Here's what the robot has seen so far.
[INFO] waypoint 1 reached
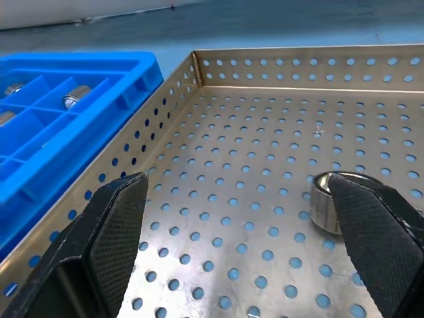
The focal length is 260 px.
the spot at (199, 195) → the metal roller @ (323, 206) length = 3.1in
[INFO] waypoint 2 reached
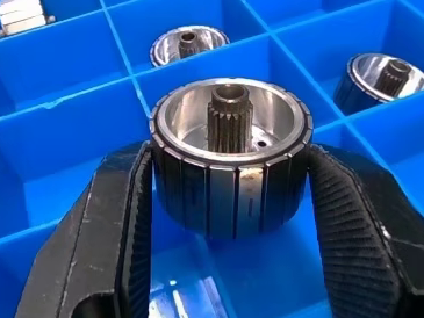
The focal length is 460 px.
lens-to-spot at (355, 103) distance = 6.2in
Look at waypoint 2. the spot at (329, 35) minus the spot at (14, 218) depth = 1.3in
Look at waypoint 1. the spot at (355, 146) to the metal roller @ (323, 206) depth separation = 1.9in
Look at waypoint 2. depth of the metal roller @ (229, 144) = 3.8in
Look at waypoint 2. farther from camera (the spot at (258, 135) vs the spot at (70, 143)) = the spot at (70, 143)
